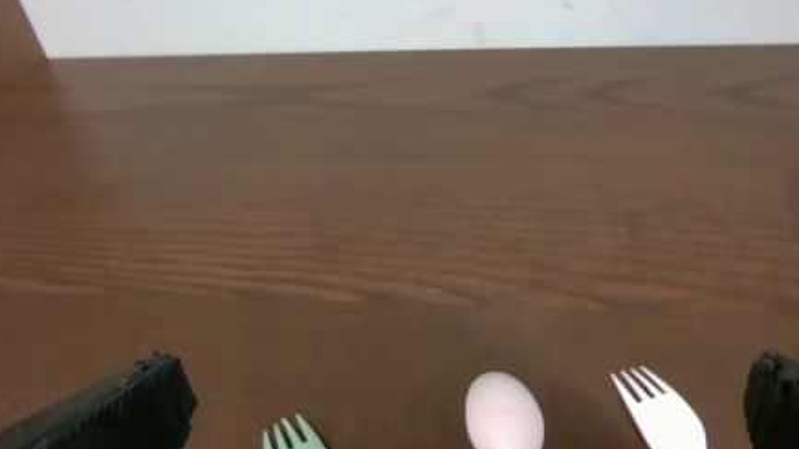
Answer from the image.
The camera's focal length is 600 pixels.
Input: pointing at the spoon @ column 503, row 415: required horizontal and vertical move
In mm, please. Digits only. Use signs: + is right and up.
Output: [19, -136]
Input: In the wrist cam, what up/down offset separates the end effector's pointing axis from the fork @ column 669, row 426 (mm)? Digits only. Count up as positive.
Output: -136
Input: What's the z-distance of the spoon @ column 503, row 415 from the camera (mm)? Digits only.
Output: 260
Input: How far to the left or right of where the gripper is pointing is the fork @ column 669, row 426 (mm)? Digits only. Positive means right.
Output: 90
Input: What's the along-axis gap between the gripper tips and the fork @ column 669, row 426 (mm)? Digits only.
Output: 111
